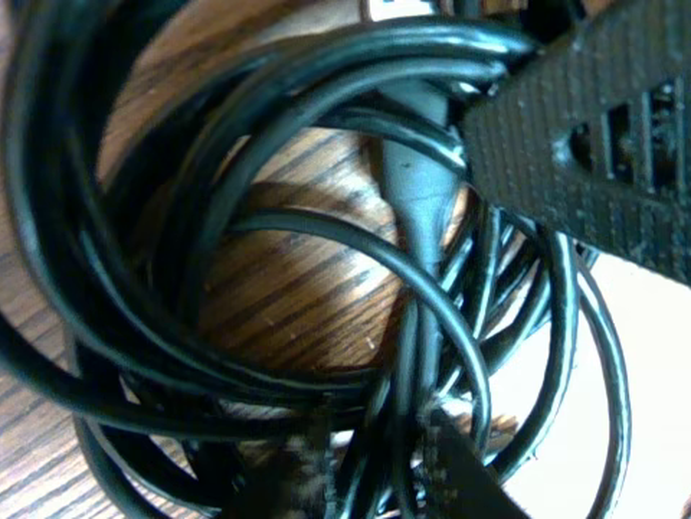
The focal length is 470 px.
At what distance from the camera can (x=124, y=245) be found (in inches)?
3.16

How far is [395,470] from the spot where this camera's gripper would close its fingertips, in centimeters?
1.1

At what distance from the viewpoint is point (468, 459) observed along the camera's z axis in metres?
0.07

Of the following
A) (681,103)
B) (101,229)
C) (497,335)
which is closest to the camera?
(681,103)

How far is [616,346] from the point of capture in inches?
3.91

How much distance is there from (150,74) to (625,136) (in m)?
0.07

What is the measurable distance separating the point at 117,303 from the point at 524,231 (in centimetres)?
7.2

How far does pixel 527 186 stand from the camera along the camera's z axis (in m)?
0.07

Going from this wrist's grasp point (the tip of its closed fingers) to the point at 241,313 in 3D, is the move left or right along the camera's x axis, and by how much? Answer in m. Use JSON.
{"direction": "left", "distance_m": 0.027}

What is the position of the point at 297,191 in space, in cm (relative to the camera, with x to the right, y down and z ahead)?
(-0.8, -1.2, 8.4)

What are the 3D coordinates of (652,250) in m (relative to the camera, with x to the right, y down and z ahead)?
(0.040, -0.001, 0.057)

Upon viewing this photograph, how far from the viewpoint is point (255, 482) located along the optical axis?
63mm

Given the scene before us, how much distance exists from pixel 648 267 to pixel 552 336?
36 mm

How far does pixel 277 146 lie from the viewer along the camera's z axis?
0.233 ft

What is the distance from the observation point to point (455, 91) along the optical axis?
0.07 metres

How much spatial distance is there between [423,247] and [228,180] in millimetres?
36

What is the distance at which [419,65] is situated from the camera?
0.07 meters

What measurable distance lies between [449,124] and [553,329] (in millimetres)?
46

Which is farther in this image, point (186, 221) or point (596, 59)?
point (186, 221)

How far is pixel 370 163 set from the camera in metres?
0.08

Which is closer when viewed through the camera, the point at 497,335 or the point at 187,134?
the point at 187,134

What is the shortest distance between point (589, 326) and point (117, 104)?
0.326 ft

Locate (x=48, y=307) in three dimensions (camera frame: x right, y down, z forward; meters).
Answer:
(-0.051, 0.008, 0.085)

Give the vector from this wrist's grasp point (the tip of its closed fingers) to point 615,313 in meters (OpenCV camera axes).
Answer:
(0.059, -0.021, 0.014)

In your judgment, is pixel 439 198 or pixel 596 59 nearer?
pixel 596 59

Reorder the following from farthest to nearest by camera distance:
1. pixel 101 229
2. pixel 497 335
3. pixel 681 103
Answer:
pixel 497 335 > pixel 101 229 > pixel 681 103

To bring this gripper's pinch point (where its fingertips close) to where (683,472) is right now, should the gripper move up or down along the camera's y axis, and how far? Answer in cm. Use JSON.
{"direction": "down", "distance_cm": 3.5}
